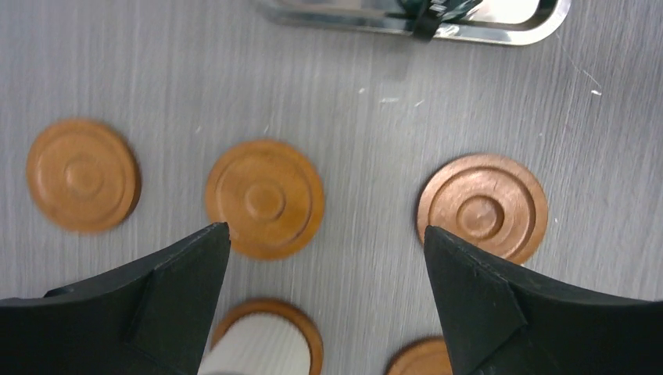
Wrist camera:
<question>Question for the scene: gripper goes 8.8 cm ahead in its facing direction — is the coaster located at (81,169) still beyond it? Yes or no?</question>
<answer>Yes.</answer>
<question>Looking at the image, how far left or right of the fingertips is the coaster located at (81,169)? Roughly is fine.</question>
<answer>23 cm to the left.</answer>
